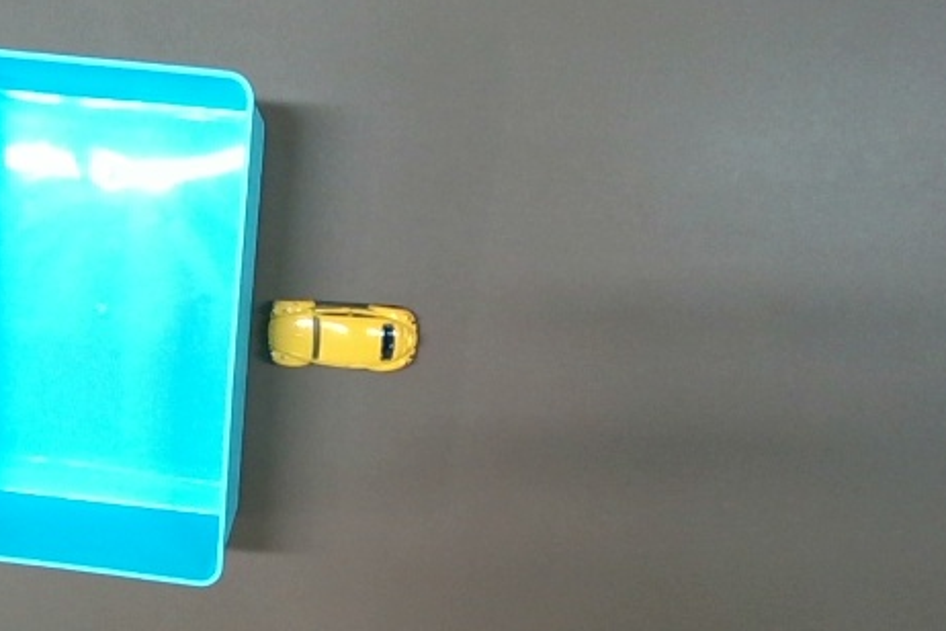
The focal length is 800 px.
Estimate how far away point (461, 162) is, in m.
0.55
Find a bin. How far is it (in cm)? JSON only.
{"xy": [246, 277], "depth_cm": 52.7}
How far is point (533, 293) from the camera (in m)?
0.57
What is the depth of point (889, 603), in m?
0.62
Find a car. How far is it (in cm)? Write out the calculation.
Pixel: (345, 337)
Endpoints: (266, 332), (418, 339)
Apparent size = √((418 - 266)² + (339 - 332)²) = 152 px
Real size ≈ 10.7 cm
Depth = focal length · real size / apparent size = 800 · 10.7 / 152 = 56.3 cm
